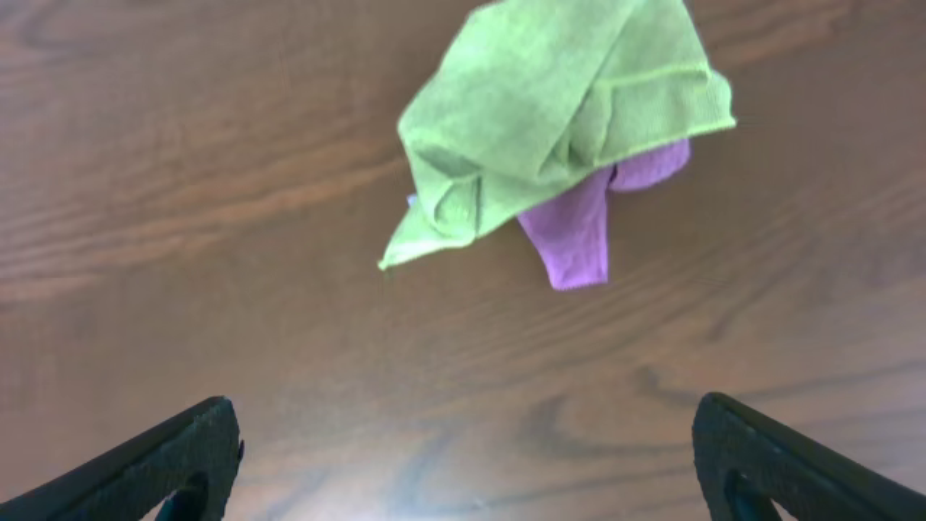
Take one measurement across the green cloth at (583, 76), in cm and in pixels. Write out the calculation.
Physical span ≈ 18.2 cm
Endpoints: (408, 155), (693, 28)
Span in pixels = sqrt((693 - 408)^2 + (155 - 28)^2) = 312 px
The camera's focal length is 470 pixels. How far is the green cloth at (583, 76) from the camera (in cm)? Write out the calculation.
Distance = focal length * physical span / span in pixels = 470 * 18.2 / 312 = 27.4 cm
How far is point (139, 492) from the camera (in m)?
0.070
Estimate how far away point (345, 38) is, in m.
0.373
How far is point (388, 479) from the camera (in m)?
0.302
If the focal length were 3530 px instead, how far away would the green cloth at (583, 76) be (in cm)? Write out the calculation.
Distance = focal length * physical span / span in pixels = 3530 * 18.2 / 312 = 205.9 cm
